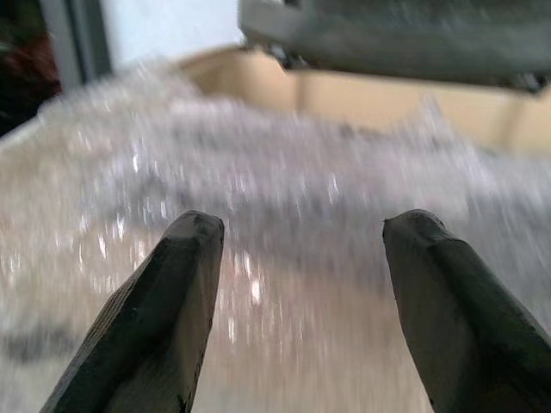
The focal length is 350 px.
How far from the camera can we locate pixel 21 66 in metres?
0.888

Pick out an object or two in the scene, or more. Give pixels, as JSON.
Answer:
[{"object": "raised lid", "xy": [404, 39]}, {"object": "bubble wrap", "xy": [284, 258]}]

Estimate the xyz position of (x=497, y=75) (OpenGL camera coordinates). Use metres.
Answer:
(0.222, 0.128, -0.347)

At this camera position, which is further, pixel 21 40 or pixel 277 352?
pixel 21 40

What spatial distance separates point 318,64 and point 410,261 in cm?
37.1

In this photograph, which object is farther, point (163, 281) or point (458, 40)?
point (458, 40)

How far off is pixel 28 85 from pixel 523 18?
105.5cm

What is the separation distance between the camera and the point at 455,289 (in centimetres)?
6.4

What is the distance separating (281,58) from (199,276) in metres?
0.396

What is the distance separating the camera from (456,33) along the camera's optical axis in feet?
1.108

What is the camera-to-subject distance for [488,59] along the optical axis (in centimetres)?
34.1

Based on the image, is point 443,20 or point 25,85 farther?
point 25,85

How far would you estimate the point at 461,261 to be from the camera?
0.069 metres

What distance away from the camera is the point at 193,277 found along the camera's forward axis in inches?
2.68

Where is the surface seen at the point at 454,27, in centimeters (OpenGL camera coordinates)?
(17.3, 17.0, -33.6)

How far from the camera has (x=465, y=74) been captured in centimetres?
35.7

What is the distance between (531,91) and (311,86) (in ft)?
0.732

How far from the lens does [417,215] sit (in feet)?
0.298
